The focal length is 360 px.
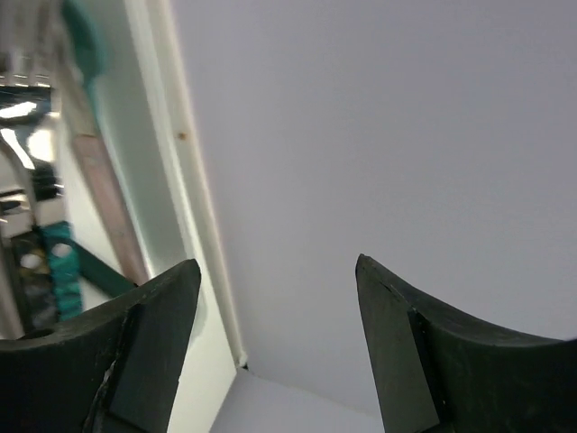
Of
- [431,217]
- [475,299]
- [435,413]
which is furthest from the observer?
[475,299]

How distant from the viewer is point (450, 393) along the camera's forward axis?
6.3cm

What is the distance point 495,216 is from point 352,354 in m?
0.236

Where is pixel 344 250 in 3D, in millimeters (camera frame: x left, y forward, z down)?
(-46, 300, 26)

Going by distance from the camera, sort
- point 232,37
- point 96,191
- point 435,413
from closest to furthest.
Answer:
point 435,413, point 96,191, point 232,37

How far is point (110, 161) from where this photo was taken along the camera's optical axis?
0.598ft

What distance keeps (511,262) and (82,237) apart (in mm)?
270

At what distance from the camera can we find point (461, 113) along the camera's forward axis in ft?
0.653

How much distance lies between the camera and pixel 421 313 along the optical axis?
8.6 cm

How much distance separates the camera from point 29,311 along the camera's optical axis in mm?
151

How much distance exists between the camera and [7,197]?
5.41 inches

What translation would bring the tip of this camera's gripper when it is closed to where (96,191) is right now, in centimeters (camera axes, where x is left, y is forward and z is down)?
(9.2, 2.9, -3.3)

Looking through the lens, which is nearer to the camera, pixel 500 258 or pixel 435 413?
pixel 435 413

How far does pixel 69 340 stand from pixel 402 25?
19.6cm

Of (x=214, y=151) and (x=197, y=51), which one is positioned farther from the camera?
(x=214, y=151)

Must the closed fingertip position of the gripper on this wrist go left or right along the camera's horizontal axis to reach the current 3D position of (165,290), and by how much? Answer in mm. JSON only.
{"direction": "left", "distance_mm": 33}

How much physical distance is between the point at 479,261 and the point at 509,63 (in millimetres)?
139

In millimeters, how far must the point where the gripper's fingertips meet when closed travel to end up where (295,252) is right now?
174

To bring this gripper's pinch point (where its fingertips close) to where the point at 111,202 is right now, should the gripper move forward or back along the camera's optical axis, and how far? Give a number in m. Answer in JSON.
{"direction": "forward", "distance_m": 0.039}

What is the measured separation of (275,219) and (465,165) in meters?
0.153

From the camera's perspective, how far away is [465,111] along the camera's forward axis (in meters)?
0.198

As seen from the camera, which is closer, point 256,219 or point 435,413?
point 435,413

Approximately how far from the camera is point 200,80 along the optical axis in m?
0.243

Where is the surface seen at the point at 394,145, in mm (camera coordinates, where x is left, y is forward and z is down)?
(-66, 225, -46)

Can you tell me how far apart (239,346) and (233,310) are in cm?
7.2

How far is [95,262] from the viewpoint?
0.187 metres

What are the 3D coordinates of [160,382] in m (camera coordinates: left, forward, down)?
(0.038, 0.103, 0.048)
